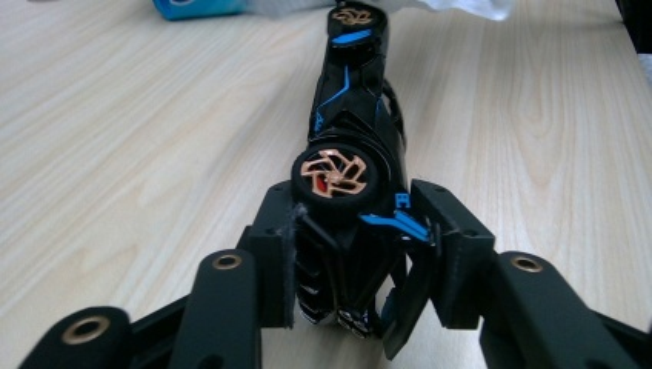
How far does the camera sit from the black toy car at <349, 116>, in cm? Approximately 10.6 cm
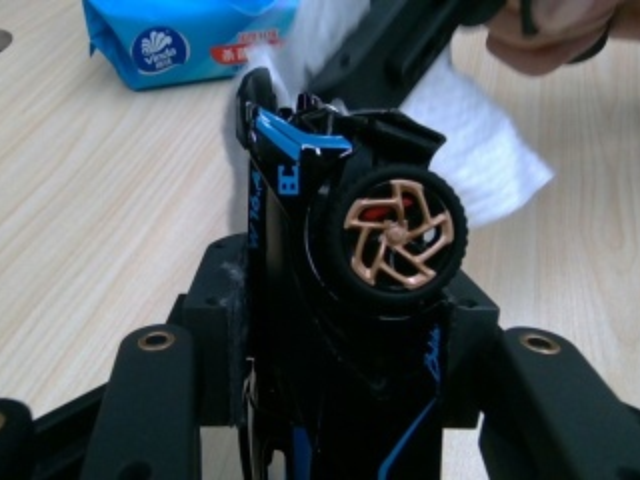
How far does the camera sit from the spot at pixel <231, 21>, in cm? Approximately 25.8 cm
